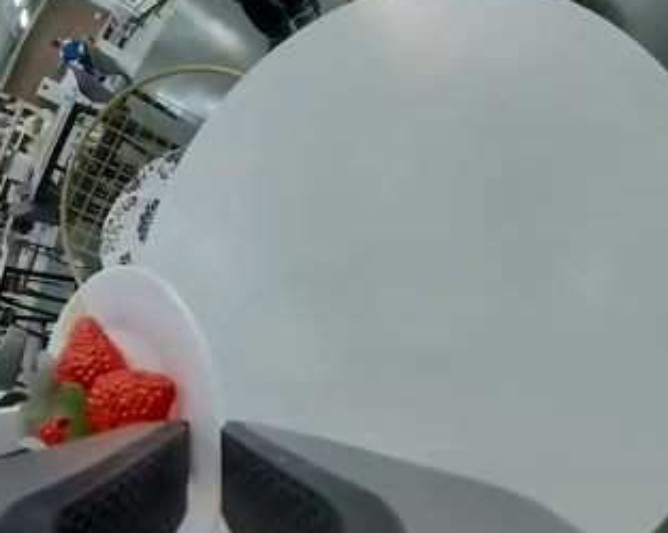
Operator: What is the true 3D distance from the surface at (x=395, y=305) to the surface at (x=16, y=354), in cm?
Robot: 196.9 centimetres.
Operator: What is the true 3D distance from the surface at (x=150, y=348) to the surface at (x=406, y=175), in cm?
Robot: 17.5 centimetres.
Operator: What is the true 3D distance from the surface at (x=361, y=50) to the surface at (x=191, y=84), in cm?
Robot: 274.8 centimetres.
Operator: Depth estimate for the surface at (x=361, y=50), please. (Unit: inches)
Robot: 10.0 inches.
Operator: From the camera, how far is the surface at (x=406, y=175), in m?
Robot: 0.206 metres.
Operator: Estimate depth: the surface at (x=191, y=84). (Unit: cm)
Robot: 232.9 centimetres.
